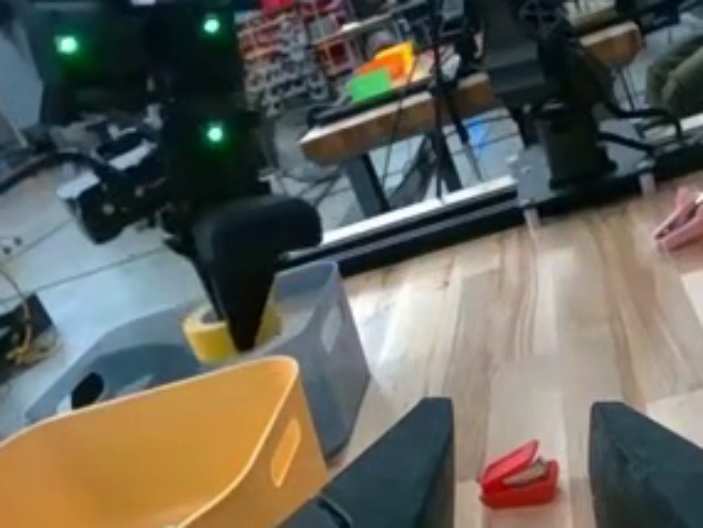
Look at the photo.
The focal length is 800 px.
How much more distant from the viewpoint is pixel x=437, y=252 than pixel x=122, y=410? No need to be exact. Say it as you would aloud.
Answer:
Two hundred eighty-five millimetres.
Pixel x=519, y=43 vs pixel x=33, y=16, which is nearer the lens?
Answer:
Pixel x=33, y=16.
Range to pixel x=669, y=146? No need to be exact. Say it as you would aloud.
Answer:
Seven hundred seven millimetres.
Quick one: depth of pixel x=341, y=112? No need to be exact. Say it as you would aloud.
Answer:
One thousand nine hundred sixty-nine millimetres.
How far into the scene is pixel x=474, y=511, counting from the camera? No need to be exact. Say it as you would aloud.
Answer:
Three hundred eighty-six millimetres.
